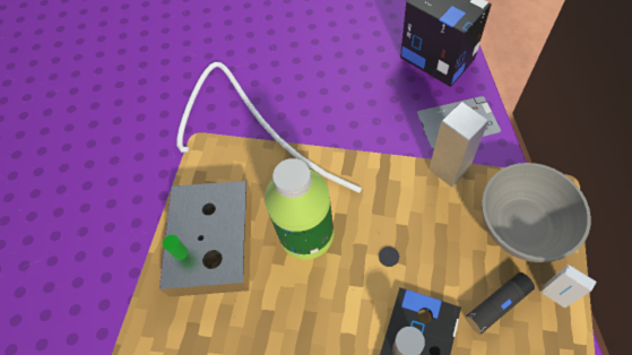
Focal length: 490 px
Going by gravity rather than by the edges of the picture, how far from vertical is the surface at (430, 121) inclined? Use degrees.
90°

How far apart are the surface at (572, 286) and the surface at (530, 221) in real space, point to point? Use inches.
3.7 inches

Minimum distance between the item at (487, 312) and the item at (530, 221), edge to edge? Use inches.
0.5 inches

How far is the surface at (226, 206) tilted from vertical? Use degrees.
90°

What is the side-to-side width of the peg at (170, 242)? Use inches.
0.6 inches

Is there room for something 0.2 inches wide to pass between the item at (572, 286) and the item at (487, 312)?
yes

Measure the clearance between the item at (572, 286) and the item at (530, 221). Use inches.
0.4 inches

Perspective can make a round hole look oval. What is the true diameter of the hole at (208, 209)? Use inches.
0.5 inches

